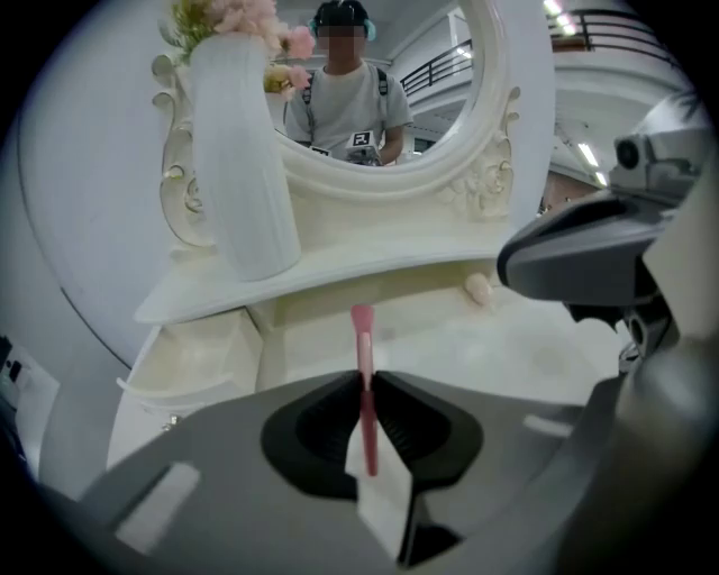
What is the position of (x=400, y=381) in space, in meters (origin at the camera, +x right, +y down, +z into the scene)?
(0.021, 0.053, 0.086)

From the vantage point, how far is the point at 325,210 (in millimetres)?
238

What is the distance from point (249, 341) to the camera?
0.562 feet

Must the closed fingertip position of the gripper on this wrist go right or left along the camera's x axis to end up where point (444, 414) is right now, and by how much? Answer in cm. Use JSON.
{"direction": "right", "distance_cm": 2.1}

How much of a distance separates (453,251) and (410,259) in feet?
0.225

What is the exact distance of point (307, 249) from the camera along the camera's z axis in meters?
0.214

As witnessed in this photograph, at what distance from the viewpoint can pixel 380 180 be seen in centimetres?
22.2

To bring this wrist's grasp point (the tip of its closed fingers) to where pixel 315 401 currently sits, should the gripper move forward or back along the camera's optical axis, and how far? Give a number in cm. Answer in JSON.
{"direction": "back", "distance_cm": 4.9}

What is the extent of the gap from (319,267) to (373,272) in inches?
2.35

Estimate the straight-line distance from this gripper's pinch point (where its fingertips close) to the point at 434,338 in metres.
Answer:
0.133

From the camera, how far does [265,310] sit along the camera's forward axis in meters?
0.210

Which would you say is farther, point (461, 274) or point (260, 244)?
point (461, 274)

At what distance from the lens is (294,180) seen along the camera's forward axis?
0.190 m

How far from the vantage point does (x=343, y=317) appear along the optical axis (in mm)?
242

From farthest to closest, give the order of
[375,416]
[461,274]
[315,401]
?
[461,274] → [375,416] → [315,401]

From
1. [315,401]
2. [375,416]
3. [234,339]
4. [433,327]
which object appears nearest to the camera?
[315,401]

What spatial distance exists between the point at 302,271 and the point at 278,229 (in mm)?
50

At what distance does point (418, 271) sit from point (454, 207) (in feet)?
0.489

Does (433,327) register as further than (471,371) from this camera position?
Yes

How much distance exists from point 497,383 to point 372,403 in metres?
0.163

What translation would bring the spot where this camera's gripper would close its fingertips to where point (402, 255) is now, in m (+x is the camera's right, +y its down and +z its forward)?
(0.040, -0.091, 0.088)

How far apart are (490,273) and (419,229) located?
161 millimetres

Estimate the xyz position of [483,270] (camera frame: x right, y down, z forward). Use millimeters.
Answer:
(228, -31, 279)

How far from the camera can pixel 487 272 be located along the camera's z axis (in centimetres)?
27.9

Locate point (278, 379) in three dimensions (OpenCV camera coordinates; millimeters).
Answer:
(-97, 106, 168)

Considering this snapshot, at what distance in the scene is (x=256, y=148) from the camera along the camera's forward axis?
0.110m

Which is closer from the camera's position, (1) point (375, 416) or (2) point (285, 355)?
(1) point (375, 416)
